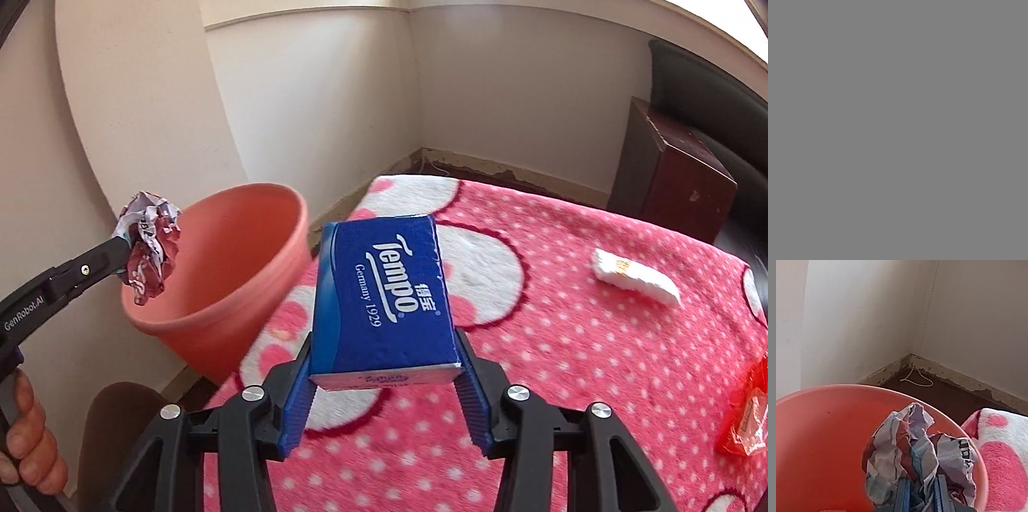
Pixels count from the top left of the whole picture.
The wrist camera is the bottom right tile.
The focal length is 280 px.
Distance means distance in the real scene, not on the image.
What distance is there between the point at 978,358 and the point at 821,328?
2.796 ft

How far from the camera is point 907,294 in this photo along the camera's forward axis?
4.194 feet

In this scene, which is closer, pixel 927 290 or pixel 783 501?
pixel 783 501

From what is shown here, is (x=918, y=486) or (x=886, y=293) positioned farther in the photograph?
(x=886, y=293)

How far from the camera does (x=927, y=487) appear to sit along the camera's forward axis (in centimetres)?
10.7

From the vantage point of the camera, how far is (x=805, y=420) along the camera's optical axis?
303mm

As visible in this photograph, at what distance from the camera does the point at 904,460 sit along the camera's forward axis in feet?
0.375

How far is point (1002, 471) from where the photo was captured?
0.880ft

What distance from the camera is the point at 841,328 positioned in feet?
3.194

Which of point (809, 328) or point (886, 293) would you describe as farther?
point (886, 293)

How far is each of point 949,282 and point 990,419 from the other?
1136 mm

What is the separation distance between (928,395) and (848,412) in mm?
1065

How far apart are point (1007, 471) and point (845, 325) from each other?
33.06 inches

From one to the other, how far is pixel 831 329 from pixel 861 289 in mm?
188

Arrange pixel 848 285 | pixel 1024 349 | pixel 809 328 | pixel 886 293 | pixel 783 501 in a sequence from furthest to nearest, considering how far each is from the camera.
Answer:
pixel 1024 349 → pixel 886 293 → pixel 848 285 → pixel 809 328 → pixel 783 501

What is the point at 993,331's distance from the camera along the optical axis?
1.326 m

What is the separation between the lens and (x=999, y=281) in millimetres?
1212

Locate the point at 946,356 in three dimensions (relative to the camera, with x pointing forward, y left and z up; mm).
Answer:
(1506, -234, 159)

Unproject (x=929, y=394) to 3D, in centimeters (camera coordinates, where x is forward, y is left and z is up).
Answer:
(139.1, -13.7, -4.0)

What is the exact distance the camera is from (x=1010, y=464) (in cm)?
28.0

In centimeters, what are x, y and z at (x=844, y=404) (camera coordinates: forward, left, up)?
(32.6, 6.7, -2.1)

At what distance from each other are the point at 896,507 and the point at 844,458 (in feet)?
0.909

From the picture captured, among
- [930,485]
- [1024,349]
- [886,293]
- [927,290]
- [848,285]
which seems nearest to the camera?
[930,485]
